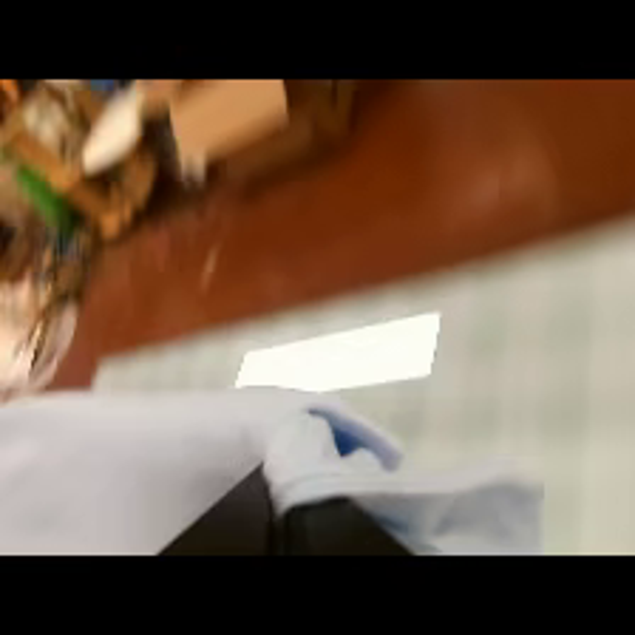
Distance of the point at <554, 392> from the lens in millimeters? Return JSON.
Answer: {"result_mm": 550}
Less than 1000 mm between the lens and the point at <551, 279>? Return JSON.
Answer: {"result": true}
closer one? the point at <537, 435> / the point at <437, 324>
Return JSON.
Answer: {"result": "point at <537, 435>"}
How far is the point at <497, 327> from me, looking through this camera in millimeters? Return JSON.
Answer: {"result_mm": 611}
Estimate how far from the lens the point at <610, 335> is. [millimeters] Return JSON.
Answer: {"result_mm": 539}
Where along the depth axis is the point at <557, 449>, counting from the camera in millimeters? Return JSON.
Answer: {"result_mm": 526}
